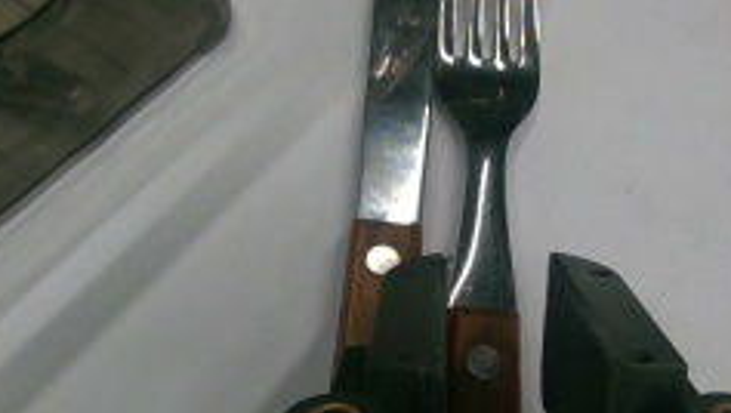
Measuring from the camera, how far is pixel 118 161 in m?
0.146

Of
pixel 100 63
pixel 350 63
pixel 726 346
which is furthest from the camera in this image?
pixel 350 63

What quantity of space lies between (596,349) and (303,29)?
0.376ft

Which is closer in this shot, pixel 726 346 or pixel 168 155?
pixel 726 346

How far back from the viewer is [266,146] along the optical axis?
14.6 cm

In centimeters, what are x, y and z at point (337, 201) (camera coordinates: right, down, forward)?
(-0.5, -0.1, 13.8)

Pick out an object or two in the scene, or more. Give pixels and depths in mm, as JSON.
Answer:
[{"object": "knife", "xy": [396, 97], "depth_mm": 147}, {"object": "fork", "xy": [488, 84], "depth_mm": 147}]

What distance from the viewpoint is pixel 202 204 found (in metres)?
0.139

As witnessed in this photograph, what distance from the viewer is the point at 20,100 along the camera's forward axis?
0.127 metres

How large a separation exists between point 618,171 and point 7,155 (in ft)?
0.391

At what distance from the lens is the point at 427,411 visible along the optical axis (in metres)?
0.071

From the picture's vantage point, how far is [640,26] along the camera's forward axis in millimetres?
160

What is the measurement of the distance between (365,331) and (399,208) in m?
0.030

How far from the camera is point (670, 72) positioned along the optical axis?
15.2cm

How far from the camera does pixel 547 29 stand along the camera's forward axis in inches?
6.34

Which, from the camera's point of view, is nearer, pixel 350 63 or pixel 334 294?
pixel 334 294

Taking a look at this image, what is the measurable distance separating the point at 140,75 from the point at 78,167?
2.3cm

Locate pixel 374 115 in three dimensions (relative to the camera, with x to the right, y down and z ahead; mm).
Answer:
(2, -19, 144)
